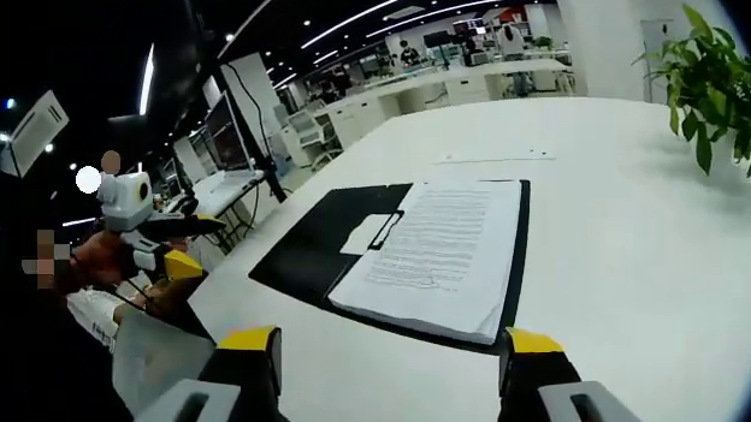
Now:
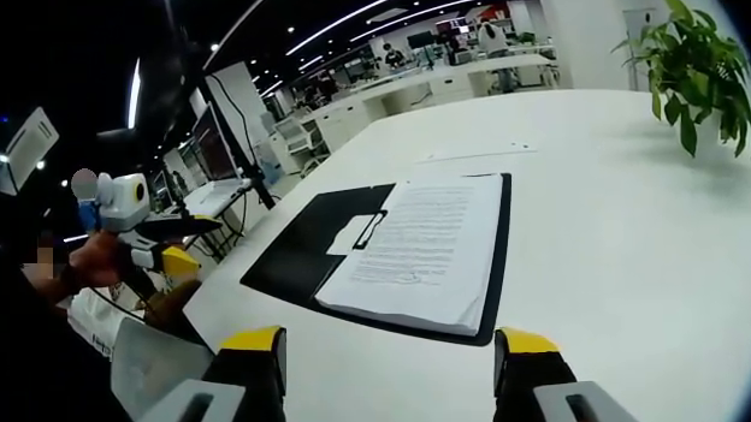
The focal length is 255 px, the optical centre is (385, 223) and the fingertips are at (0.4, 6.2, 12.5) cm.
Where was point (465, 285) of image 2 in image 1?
[483, 293]
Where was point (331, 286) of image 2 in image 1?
[345, 287]
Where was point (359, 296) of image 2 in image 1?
[374, 298]
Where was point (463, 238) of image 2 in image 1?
[482, 244]
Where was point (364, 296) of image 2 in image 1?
[379, 298]
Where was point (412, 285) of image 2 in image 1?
[429, 290]
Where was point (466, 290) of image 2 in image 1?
[485, 297]
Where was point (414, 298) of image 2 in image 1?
[432, 304]
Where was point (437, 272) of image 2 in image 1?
[455, 277]
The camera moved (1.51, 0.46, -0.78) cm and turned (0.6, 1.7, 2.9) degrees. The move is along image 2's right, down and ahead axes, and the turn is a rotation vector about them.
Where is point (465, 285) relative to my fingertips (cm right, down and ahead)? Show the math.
Match in image 1: (483, 293)
Lens distortion: too large to triangulate
Depth ≈ 26.2 cm
Right of the camera ≈ 8.7 cm
Down from the camera ≈ 6.8 cm
From the fingertips = (right, down, depth) - fingertips = (8.7, 6.8, 26.2) - (0.4, 6.2, 12.5) = (8.3, 0.6, 13.7) cm
Between the fingers? no
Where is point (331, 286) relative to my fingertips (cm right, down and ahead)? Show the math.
Match in image 1: (345, 287)
Lens distortion: small
Corrected for the turn = (345, 287) rotated by (-0.6, -1.7, -2.9) degrees = (340, 292)
Disparity in x = 340 - 331 = 9 px, too small to triangulate
Depth ≈ 34.5 cm
Right of the camera ≈ -7.5 cm
Down from the camera ≈ 8.9 cm
From the fingertips = (right, down, depth) - fingertips = (-7.5, 8.9, 34.5) - (0.4, 6.2, 12.5) = (-7.9, 2.7, 22.0) cm
Between the fingers? no
